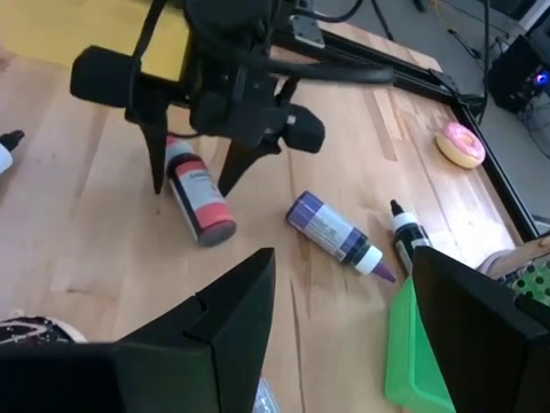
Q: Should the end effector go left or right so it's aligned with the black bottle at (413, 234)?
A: The answer is right.
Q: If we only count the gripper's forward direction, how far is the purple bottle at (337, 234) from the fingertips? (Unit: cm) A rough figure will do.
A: 22 cm.
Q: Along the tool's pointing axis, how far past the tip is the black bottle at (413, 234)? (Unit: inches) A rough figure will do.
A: The black bottle at (413, 234) is 10 in ahead.
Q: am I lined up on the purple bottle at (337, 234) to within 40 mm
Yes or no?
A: no
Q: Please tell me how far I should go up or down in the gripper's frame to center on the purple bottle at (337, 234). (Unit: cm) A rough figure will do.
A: It's 9 cm down in the gripper's frame.
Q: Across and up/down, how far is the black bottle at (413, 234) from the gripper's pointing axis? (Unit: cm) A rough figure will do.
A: It's 9 cm right and 11 cm down in the gripper's frame.
